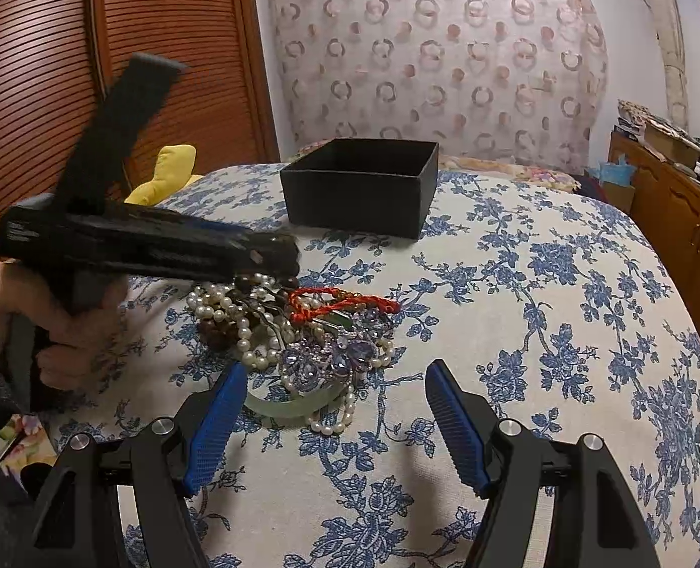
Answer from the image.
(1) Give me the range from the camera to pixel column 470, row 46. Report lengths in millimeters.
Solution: Approx. 1417 mm
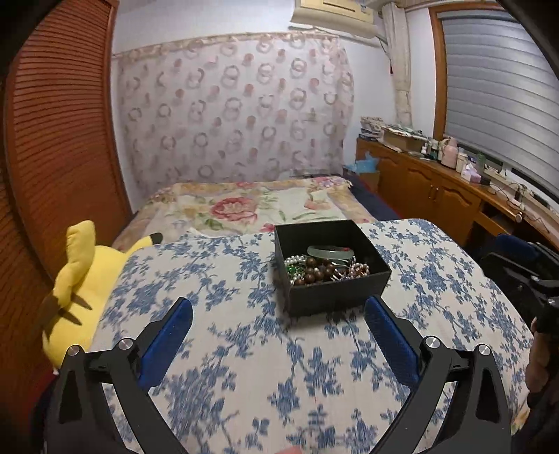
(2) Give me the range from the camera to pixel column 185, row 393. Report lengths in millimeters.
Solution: Approx. 162 mm
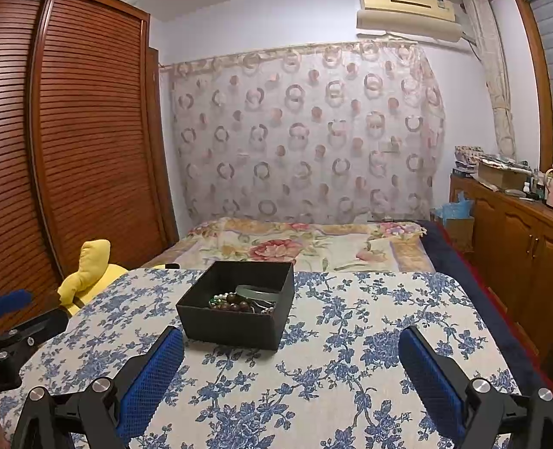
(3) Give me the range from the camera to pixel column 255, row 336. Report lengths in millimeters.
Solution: Approx. 288 mm
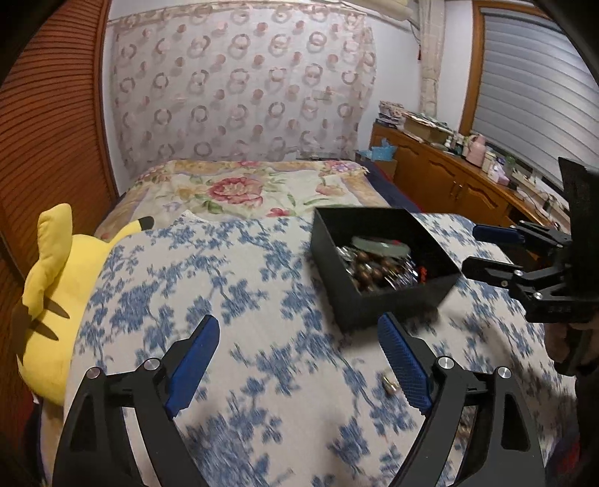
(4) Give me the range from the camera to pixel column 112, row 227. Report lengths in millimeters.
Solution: Approx. 632 mm
